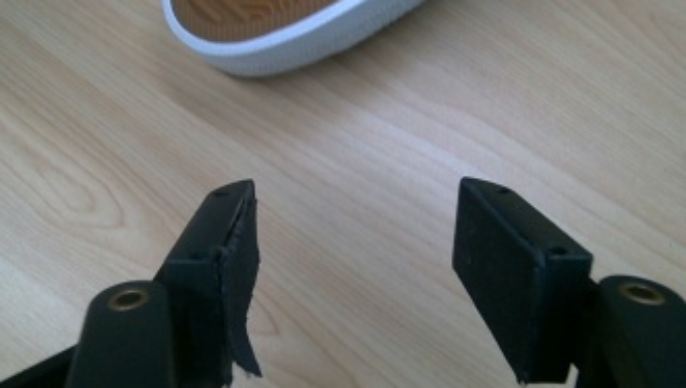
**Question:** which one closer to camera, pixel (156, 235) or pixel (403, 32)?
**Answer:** For pixel (156, 235) versus pixel (403, 32), closer to the camera is pixel (156, 235).

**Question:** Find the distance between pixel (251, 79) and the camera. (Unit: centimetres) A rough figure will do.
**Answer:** The depth at pixel (251, 79) is 20 cm.

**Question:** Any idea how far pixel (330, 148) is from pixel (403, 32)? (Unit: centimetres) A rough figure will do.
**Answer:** The segment joining pixel (330, 148) and pixel (403, 32) has a length of 7 cm.

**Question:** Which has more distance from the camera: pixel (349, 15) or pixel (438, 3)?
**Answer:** Of pixel (438, 3) and pixel (349, 15), the more distant from the viewpoint is pixel (438, 3).

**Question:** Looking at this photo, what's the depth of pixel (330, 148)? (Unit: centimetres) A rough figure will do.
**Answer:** The z-distance from the camera to pixel (330, 148) is 20 cm.

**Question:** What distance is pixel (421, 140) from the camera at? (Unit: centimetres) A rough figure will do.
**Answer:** Relative to the camera, pixel (421, 140) sits at a depth of 20 cm.

